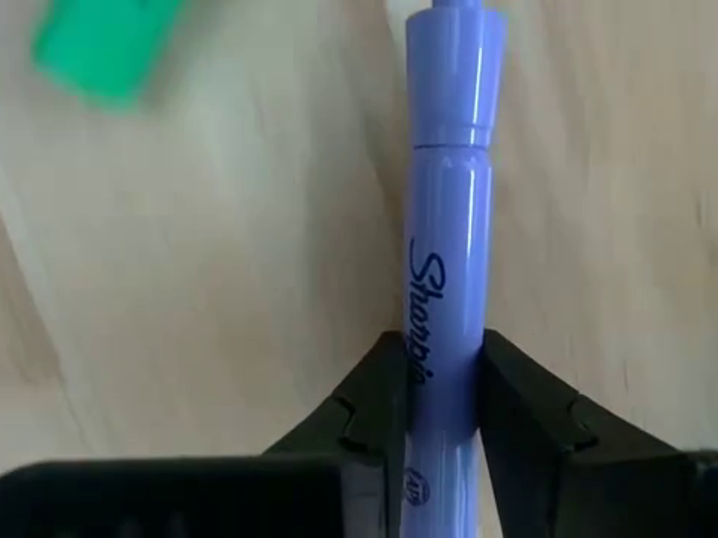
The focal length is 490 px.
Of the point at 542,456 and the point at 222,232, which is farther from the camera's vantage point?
the point at 222,232

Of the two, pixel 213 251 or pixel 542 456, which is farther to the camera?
pixel 213 251

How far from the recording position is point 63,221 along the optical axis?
104 mm

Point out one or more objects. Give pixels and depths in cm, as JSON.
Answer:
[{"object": "green marker", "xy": [109, 47], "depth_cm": 9.6}, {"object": "purple marker", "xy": [445, 301], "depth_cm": 8.8}]

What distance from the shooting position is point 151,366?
0.110m

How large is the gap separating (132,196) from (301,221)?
0.114 ft

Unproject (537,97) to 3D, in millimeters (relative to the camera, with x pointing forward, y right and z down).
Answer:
(93, 35, -33)

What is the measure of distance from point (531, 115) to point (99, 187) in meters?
0.088

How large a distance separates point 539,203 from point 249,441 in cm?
8.3

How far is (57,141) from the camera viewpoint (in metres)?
0.100

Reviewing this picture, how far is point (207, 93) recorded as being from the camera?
96 mm

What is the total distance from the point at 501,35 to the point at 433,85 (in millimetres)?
15

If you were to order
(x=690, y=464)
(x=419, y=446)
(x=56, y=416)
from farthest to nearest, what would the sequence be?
(x=56, y=416)
(x=419, y=446)
(x=690, y=464)

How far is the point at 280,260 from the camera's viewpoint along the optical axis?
0.339ft

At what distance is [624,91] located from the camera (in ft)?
0.300

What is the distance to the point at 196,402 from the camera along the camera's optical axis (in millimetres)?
112

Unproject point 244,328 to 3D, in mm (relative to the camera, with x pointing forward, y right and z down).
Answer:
(107, -25, 13)

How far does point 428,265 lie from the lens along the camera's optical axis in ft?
0.290
